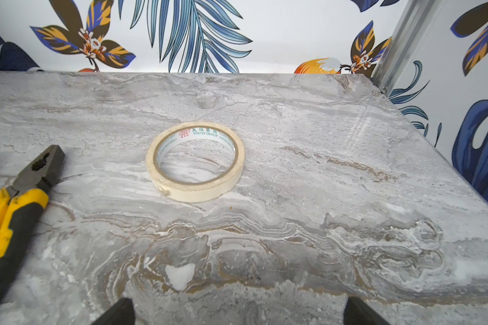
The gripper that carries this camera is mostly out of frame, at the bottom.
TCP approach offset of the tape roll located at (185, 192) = 10.7 centimetres
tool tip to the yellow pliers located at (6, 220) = 19.2 centimetres
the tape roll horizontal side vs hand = left
